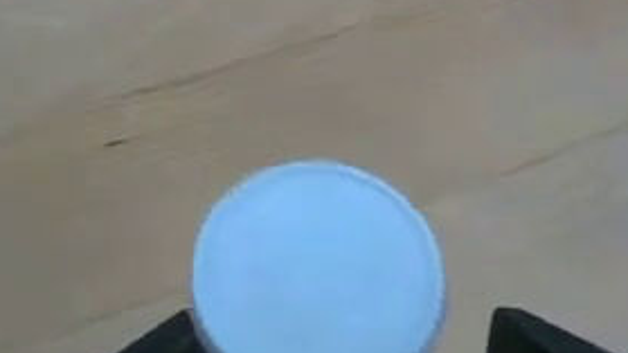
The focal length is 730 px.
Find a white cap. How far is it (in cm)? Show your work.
Position in the image: (318, 279)
Edges: (194, 277), (442, 286)
Size in the image = sqrt((442 - 194)^2 + (286 - 277)^2) = 248 px
Physical size: about 2.5 cm
Depth = focal length * physical size / size in the image = 730 * 2.5 / 248 = 7.4 cm
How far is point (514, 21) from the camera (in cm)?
17.2
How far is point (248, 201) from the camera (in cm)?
7.8
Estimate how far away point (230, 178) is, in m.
0.151
